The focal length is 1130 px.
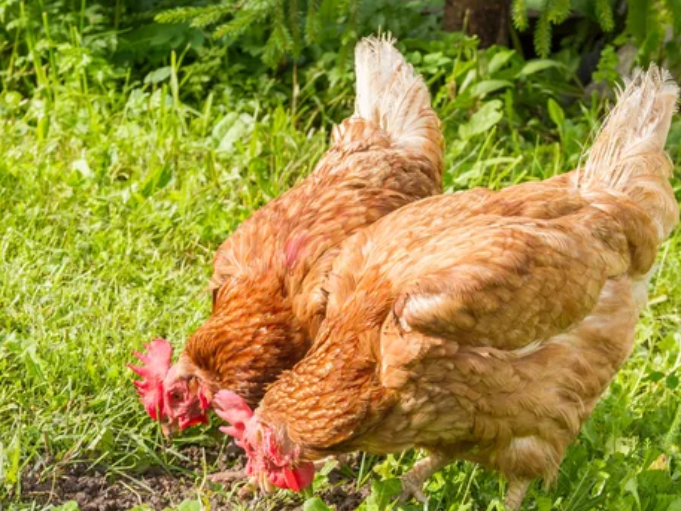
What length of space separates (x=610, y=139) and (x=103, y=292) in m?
1.92

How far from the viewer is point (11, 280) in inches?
163

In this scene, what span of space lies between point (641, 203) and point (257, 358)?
1349 millimetres

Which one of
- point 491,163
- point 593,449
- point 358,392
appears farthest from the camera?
point 491,163

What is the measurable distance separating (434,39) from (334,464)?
10.3 feet

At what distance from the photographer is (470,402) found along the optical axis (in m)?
3.15

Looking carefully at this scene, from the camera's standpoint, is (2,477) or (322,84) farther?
(322,84)

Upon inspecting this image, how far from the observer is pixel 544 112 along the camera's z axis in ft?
19.6

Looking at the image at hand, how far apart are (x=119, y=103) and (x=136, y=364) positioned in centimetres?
206

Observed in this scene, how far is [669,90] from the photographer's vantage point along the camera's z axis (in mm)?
3824

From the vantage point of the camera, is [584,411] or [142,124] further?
[142,124]

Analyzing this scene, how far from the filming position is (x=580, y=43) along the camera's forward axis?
6.41 m

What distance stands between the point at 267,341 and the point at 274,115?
6.95 feet

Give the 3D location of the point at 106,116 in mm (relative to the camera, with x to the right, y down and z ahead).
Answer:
(-1116, -661, 5407)

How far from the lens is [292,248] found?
371 centimetres

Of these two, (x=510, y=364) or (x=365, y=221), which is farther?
(x=365, y=221)

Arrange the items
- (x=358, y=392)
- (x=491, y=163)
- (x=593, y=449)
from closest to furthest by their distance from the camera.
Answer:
(x=358, y=392) → (x=593, y=449) → (x=491, y=163)

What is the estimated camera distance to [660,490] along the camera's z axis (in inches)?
138

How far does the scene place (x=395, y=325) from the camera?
314cm

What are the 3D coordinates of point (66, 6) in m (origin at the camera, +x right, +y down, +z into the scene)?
(-1.44, -1.31, 5.97)

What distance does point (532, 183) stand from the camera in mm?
3801

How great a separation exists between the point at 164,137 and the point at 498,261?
2388 mm

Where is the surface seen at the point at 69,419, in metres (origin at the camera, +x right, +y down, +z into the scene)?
(-0.86, 0.52, 3.59)
